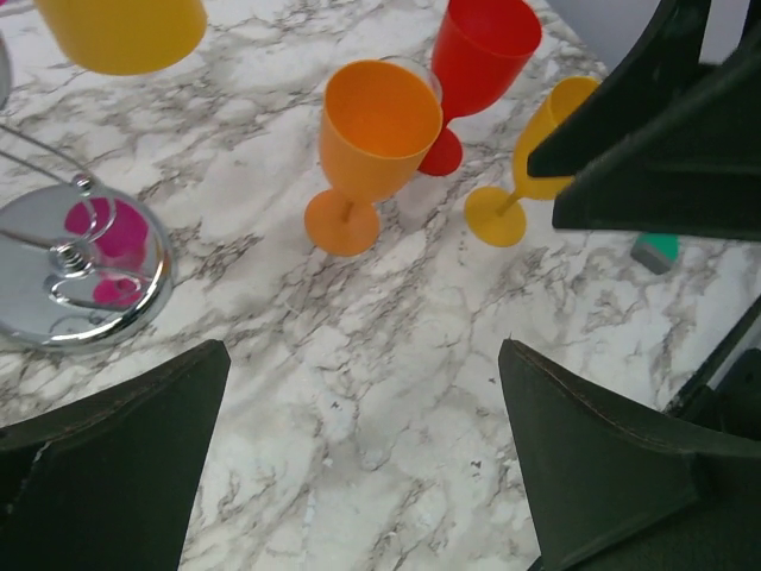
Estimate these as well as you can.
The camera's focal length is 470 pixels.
Prompt: How far off is the orange cup near x=382, y=113 from whoever took this picture?
[1] 15.1 centimeters
[2] 54.8 centimeters
[3] 35.7 centimeters
[4] 23.2 centimeters
Response: 3

Prompt: To get my fingers lined up with the orange cup near x=382, y=113, which way and how far do I move sideways, in centimetres?
Response: right 0.5 centimeters

Prompt: Estimate depth: the yellow cup near x=109, y=36.
[1] 108.7 centimeters
[2] 23.3 centimeters
[3] 10.8 centimeters
[4] 50.4 centimeters
Response: 2

Prompt: Could you tell me how far to the left or right the yellow cup near x=109, y=36 is from the fingers?
[1] right 13.2 centimeters
[2] left 13.2 centimeters
Response: 2

